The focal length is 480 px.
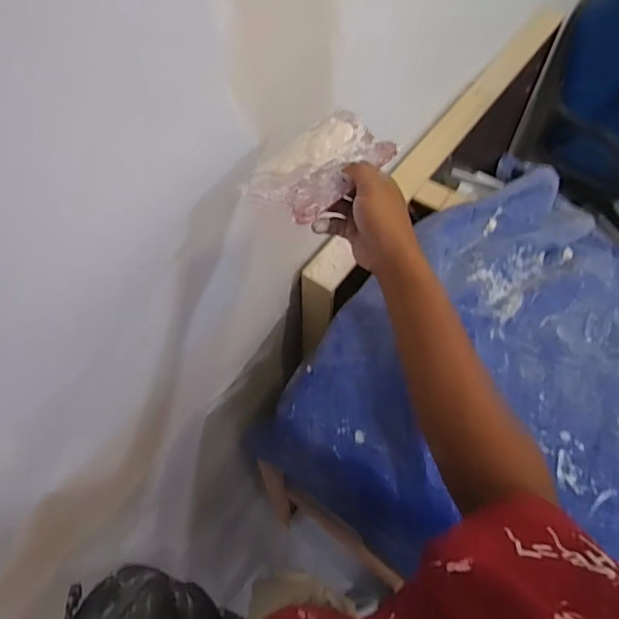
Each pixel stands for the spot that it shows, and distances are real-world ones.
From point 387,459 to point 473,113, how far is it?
903 millimetres

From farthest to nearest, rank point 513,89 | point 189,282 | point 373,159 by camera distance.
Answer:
point 513,89 → point 189,282 → point 373,159

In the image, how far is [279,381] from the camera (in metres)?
1.203

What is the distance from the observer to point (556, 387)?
80.0 cm

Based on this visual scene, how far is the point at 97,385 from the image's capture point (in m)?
0.651

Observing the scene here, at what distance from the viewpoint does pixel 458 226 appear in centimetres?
91.3

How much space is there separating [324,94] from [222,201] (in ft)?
0.716

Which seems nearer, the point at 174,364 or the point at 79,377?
the point at 79,377

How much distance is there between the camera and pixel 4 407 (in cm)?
56.0

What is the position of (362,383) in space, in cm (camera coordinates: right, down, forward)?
(8.0, 11.4, 81.1)

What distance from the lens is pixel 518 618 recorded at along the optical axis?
22.5 centimetres

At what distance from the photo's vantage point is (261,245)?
31.64 inches

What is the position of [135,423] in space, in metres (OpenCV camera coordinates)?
(-0.275, 0.173, 0.748)

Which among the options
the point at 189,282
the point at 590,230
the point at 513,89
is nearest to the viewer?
the point at 189,282

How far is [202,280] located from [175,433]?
1.099 ft

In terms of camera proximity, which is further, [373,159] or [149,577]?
[373,159]

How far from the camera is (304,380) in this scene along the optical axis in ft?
2.951

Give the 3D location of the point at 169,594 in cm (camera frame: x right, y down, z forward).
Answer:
(-9.6, 18.8, 33.2)

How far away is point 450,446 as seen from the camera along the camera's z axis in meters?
0.449

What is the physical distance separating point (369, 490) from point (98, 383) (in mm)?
434

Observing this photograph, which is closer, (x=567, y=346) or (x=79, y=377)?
(x=79, y=377)

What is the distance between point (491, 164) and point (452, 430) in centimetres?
162.8

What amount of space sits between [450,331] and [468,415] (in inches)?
2.82
